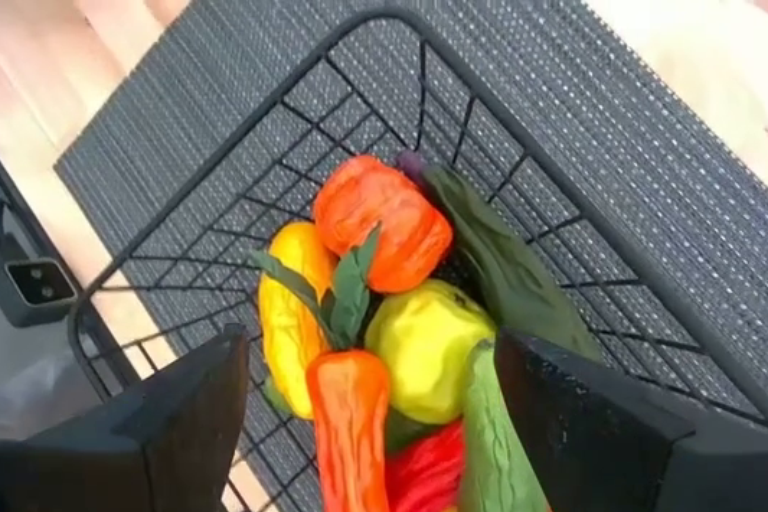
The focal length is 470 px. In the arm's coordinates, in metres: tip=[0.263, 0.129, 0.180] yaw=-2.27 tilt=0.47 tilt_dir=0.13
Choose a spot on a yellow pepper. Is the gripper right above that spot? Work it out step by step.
Yellow pepper: pixel (430, 325)
Where the gripper would land: (454, 285)
Offset right in the image ≈ -0.009 m
Offset up in the image ≈ -0.018 m
Image right, in the arm's axes = (cos(yaw), sin(yaw)) = (cos(-2.27), sin(-2.27)) = (-0.644, -0.765)
Image up, in the arm's axes = (-sin(yaw), cos(yaw)) = (0.765, -0.644)
Move = offset right · image right + offset up · image up = -0.009 · (-0.644, -0.765) + (-0.018) · (0.765, -0.644) = (-0.008, 0.018) m
Target = tip + move = (0.263, 0.129) + (-0.008, 0.018) = (0.255, 0.147) m
Distance to move = √((-0.008)² + 0.018²) = 0.01970 m
Lined up (within 0.02 m)? 0.01970 < 0.02, so yes
